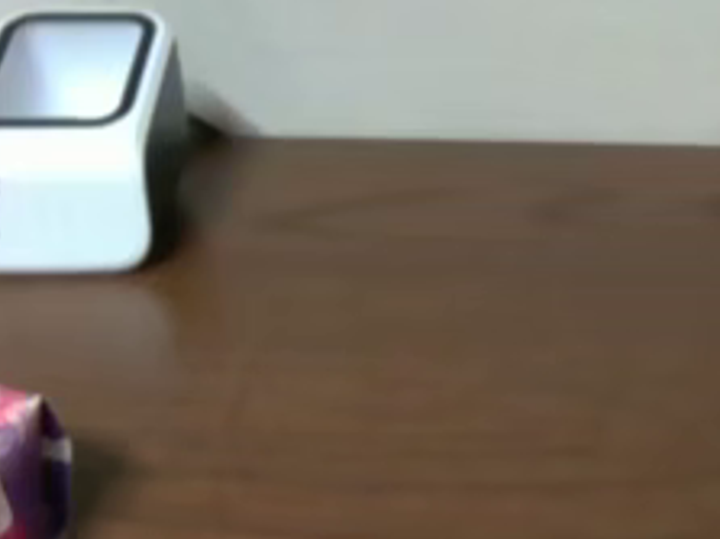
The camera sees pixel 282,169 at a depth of 60.1 cm.
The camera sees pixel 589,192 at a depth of 55.3 cm.
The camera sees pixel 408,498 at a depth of 35.7 cm.
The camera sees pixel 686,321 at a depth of 43.7 cm.
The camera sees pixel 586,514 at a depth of 34.0 cm.
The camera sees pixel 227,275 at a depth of 50.2 cm.
